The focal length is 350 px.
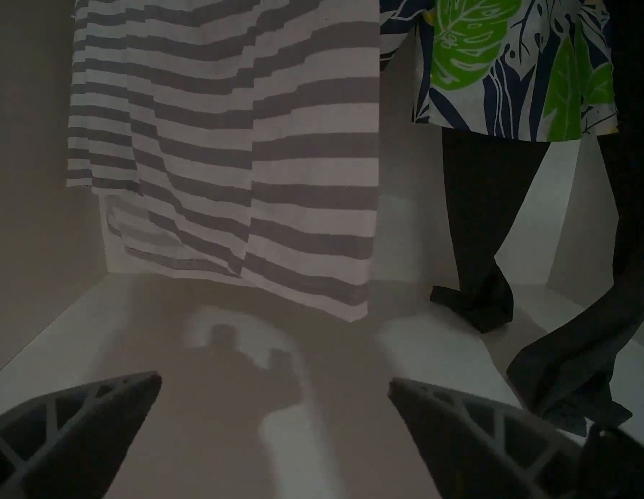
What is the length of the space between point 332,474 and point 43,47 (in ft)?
2.076

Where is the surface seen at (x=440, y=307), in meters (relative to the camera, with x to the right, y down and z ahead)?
(0.213, 0.100, 0.634)

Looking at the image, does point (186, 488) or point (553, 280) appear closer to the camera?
point (186, 488)

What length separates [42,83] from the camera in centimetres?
41.4

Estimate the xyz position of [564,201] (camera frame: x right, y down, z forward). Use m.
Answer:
(0.512, -0.104, 0.735)

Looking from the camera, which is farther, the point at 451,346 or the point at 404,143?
the point at 404,143

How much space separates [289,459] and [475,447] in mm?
257

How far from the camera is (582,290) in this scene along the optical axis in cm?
70.0

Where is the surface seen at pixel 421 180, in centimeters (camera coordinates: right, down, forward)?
(19.4, -13.3, 69.8)

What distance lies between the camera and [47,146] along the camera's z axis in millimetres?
440

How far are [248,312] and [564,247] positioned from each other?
67.3cm

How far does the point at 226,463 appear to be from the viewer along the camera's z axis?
0.267 meters

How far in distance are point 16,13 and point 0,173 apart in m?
0.207

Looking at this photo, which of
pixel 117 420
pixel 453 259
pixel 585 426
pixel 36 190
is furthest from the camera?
pixel 453 259

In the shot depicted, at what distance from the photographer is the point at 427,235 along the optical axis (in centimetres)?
73.1

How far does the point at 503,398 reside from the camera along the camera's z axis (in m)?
0.394

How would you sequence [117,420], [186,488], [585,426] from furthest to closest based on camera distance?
[585,426] > [186,488] > [117,420]

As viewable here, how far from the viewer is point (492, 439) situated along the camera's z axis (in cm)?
7.1

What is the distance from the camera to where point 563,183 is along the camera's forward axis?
72.4cm

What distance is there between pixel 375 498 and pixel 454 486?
22.5 cm

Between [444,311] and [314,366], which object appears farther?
[444,311]

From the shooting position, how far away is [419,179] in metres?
0.696

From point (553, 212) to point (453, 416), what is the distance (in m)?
0.811
